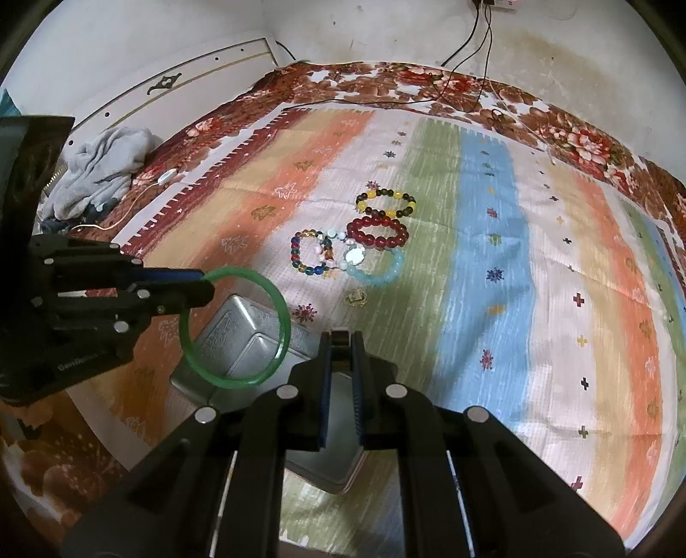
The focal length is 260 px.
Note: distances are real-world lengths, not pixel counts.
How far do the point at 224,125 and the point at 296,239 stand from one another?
0.56 m

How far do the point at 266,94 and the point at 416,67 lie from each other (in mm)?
585

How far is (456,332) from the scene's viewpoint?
23.9 cm

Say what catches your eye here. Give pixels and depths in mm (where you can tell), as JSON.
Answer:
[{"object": "tin", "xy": [240, 344], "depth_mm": 219}, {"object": "striped cloth", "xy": [493, 279], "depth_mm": 274}, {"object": "bangle", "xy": [281, 309]}, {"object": "floral blanket", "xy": [429, 84], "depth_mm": 711}, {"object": "grey garment", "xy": [103, 168]}]

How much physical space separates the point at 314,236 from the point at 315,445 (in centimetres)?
28.6

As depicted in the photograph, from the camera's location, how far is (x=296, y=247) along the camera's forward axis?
317mm

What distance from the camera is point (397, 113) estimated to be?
581mm

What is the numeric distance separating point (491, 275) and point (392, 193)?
0.620 feet

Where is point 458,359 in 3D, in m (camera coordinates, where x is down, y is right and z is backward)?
(0.076, 0.107, -0.220)

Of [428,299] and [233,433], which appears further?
[428,299]

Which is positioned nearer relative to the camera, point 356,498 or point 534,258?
point 356,498

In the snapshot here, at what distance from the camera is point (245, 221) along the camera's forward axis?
1.161 ft

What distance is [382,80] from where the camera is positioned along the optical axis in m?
0.73

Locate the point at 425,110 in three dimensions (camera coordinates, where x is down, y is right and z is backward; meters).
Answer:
(-0.465, 0.228, -0.601)

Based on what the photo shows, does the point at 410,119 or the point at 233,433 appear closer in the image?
the point at 233,433

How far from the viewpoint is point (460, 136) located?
1.648 ft

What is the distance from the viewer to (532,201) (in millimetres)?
362

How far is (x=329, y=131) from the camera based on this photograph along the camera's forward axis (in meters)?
0.53
